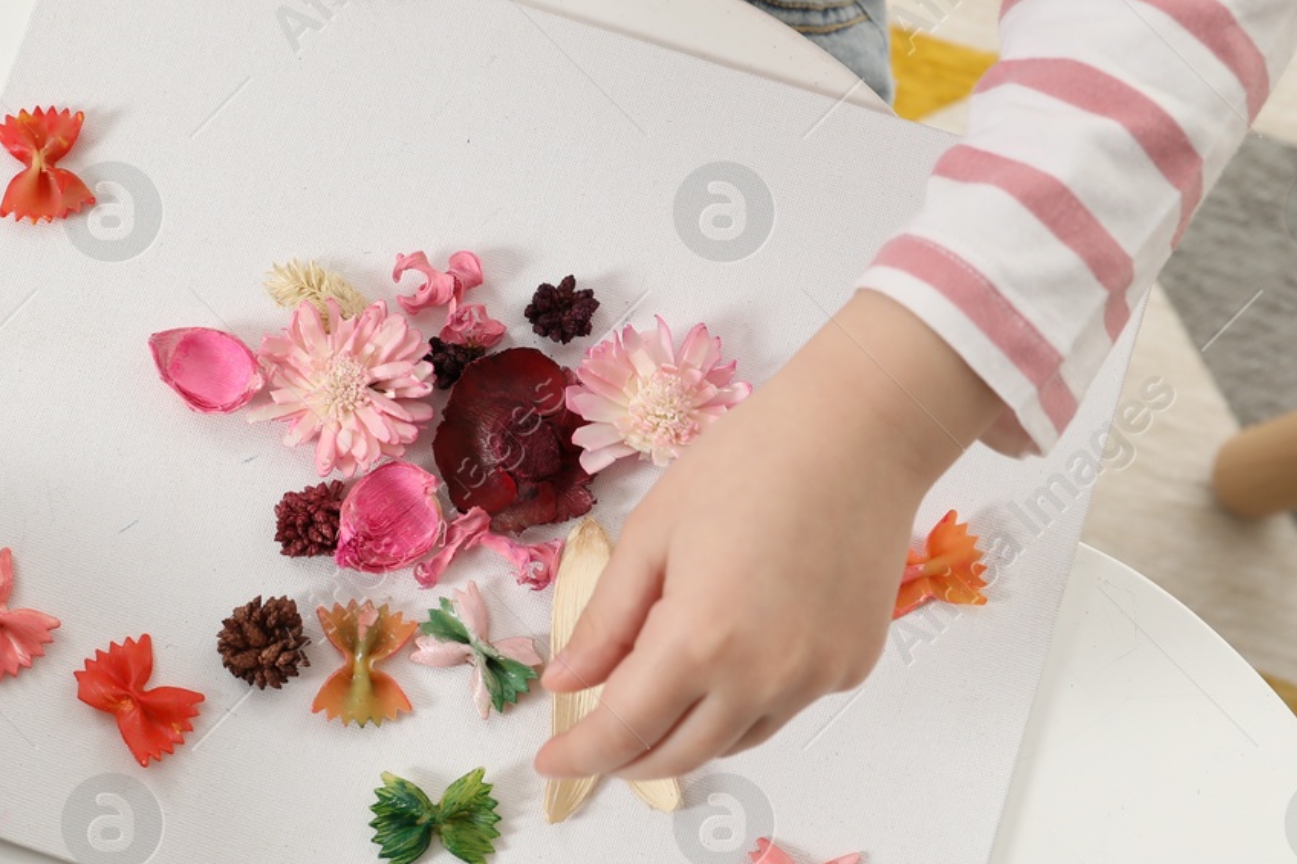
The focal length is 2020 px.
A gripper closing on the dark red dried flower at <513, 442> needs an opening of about 1.8 inches.
